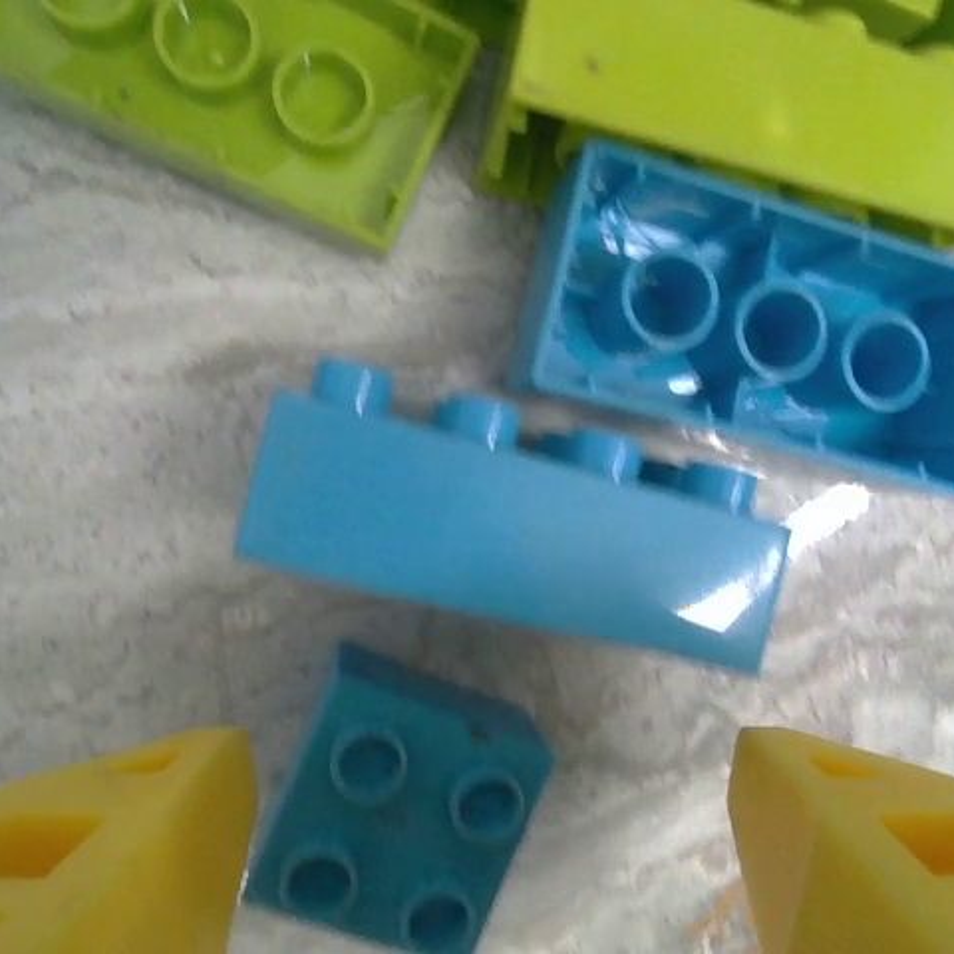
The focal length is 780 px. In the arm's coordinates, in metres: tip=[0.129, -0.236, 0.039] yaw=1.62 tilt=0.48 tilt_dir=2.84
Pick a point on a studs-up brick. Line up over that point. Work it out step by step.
Studs-up brick: pixel (571, 535)
Spot straight below the gripper: (482, 752)
Gap right in the image ≈ 0.008 m
Gap up in the image ≈ 0.029 m
Image right, in the arm's axes = (cos(yaw), sin(yaw)) = (cos(1.62), sin(1.62)) = (-0.049, 0.999)
Image up, in the arm's axes = (-sin(yaw), cos(yaw)) = (-0.999, -0.049)
Move = gap right × image right + gap up × image up = 0.008 × (-0.049, 0.999) + 0.029 × (-0.999, -0.049) = (-0.029, 0.007) m
Goal = tip + move = (0.129, -0.236) + (-0.029, 0.007) = (0.100, -0.229) m
Length of the move = √((-0.029)² + 0.007²) = 0.030 m
Already lined up (within 0.02 m)? 0.030 ≥ 0.02, so no
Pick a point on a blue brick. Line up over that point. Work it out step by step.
Blue brick: pixel (394, 833)
Spot straight below the gripper: (482, 752)
Gap right in the image ≈ -0.011 m
Gap up in the image ≈ -0.009 m
Image right, in the arm's axes = (cos(yaw), sin(yaw)) = (cos(1.62), sin(1.62)) = (-0.049, 0.999)
Image up, in the arm's axes = (-sin(yaw), cos(yaw)) = (-0.999, -0.049)
Move = gap right × image right + gap up × image up = -0.011 × (-0.049, 0.999) + (-0.009) × (-0.999, -0.049) = (0.010, -0.011) m
Goal = tip + move = (0.129, -0.236) + (0.010, -0.011) = (0.139, -0.247) m
Length of the move = √(0.010² + (-0.011)²) = 0.015 m
Already lined up (within 0.02 m)? 0.015 < 0.02, so yes
